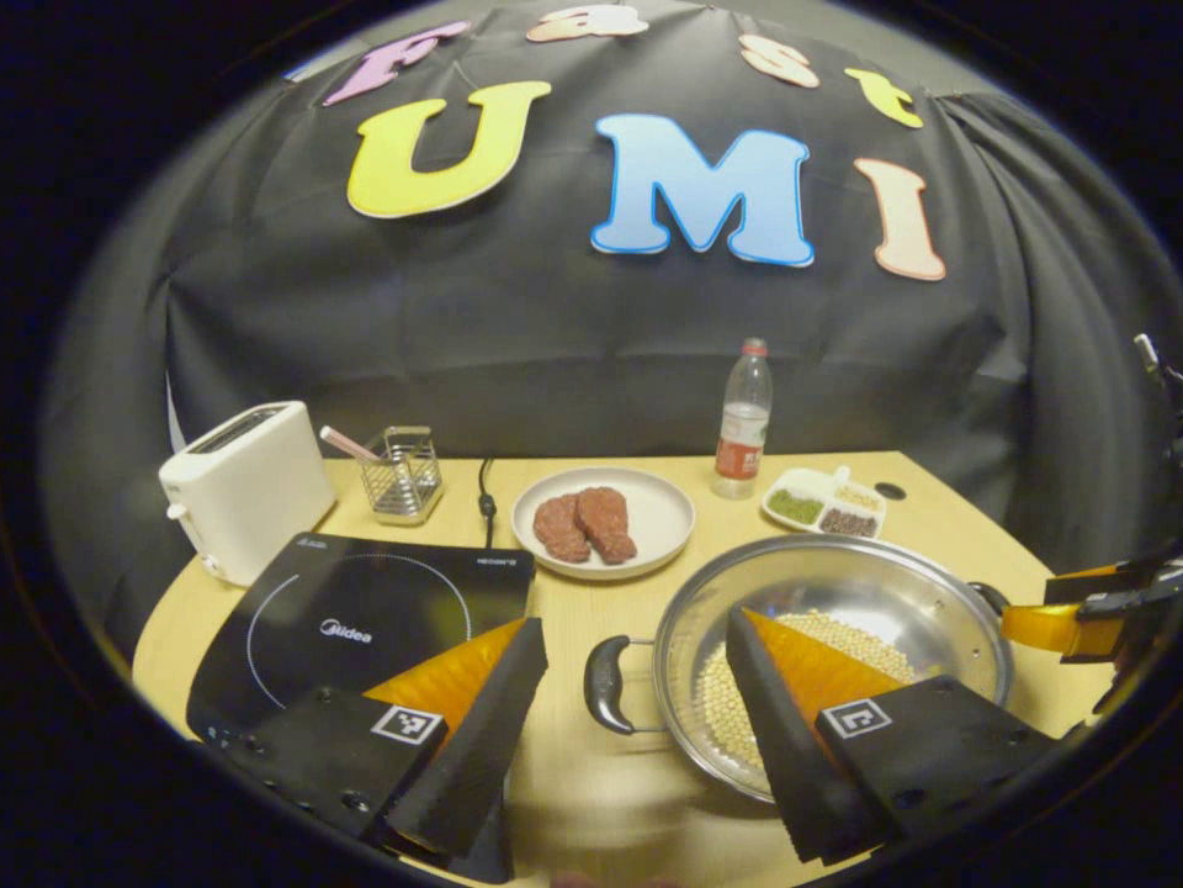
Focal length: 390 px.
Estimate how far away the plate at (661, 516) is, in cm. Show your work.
True size ≈ 21.3 cm
Opposite edges: (512, 523), (693, 523)
Size in pixels = 693 − 512 = 181 px
Distance = focal length × true size ÷ size in pixels = 390 × 21.3 ÷ 181 = 45.9 cm
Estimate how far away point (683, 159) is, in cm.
43.4
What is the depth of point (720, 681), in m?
0.235
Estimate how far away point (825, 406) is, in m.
0.620
